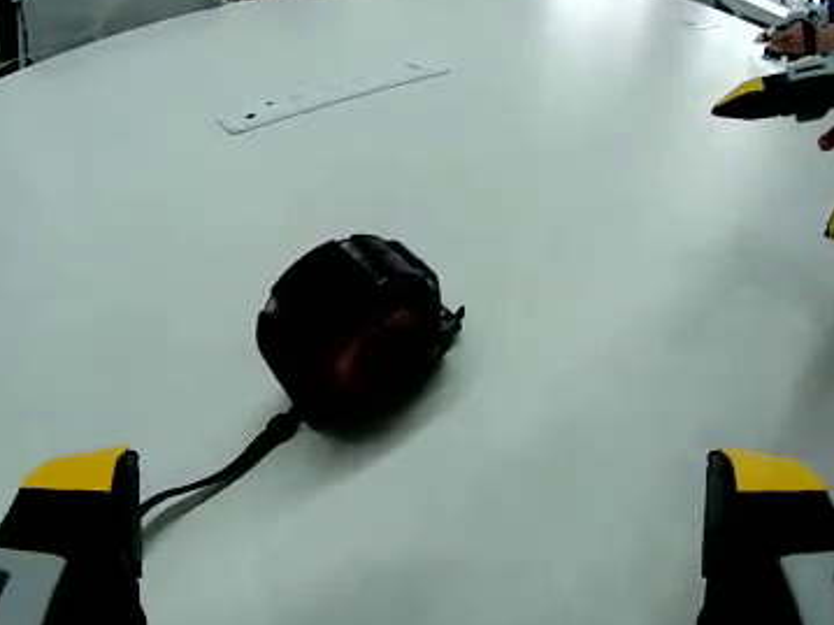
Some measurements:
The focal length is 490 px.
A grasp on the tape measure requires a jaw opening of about 4 in.
